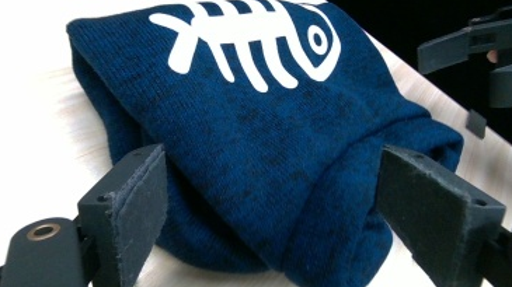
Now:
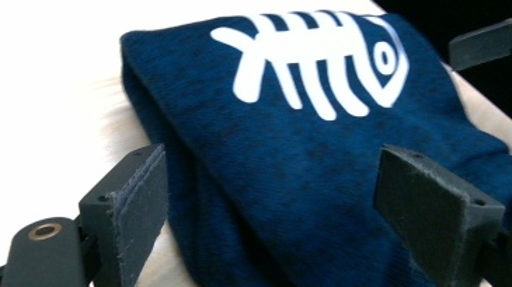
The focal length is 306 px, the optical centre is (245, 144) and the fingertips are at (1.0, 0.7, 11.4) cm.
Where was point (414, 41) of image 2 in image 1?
[346, 25]
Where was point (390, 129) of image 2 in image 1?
[318, 97]
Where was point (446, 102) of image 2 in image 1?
[377, 78]
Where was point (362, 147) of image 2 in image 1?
[291, 113]
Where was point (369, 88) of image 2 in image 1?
[303, 66]
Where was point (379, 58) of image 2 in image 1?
[312, 39]
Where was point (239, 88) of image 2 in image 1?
[173, 62]
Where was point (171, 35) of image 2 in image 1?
[112, 20]
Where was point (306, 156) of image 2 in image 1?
[237, 119]
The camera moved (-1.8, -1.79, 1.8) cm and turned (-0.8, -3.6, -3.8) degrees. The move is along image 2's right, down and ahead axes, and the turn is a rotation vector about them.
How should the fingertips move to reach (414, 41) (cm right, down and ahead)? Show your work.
In image 1: (346, 25)
Lens distortion: small
Without the rotation = (346, 25) rotated by (0.8, 3.6, 3.8) degrees = (377, 25)
Shift in x = 377 - 414 = -37 px
Pixels from centre = 377 - 245 = 132 px
Depth = (focal length * move right - pixels from centre * move ahead) / shift = (306 * (-1.8) - 132 * 1.8) / (-37) = (-550.8 - 237.6) / (-37) = -788.4 / (-37) = 21.3 cm
Right of the camera ≈ 11.9 cm
Down from the camera ≈ -7.3 cm
Offset = (right, down, depth) - fingertips = (11.9, -7.3, 21.3) - (1.0, 0.7, 11.4) = (10.9, -8.0, 9.9) cm
Between the fingers? no
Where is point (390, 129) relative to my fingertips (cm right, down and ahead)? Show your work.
In image 1: (318, 97)
Lens distortion: small
Without the rotation = (318, 97) rotated by (0.8, 3.6, 3.8) degrees = (342, 97)
Shift in x = 342 - 390 = -48 px
Pixels from centre = 342 - 245 = 97 px
Depth = (focal length * move right - pixels from centre * move ahead) / shift = (306 * (-1.8) - 97 * 1.8) / (-48) = (-550.8 - 174.6) / (-48) = -725.4 / (-48) = 15.1 cm
Right of the camera = (x - centre x) * depth / focal length = (390 - 245) * 15.1 / 306 = 7.2 cm
Down from the camera = (y - centre y) * depth / focal length = (129 - 144) * 15.1 / 306 = -0.7 cm
Offset = (right, down, depth) - fingertips = (7.2, -0.7, 15.1) - (1.0, 0.7, 11.4) = (6.2, -1.4, 3.7) cm
Between the fingers? no
